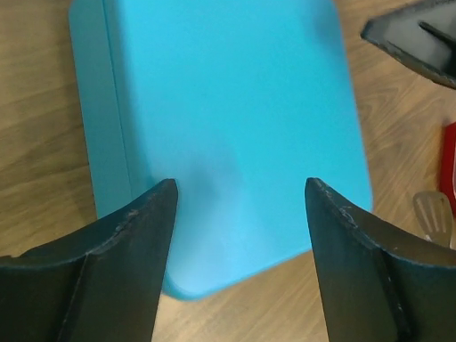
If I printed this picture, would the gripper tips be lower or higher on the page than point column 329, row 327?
Higher
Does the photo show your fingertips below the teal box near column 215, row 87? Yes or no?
Yes
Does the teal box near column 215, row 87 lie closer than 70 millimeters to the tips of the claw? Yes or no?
Yes
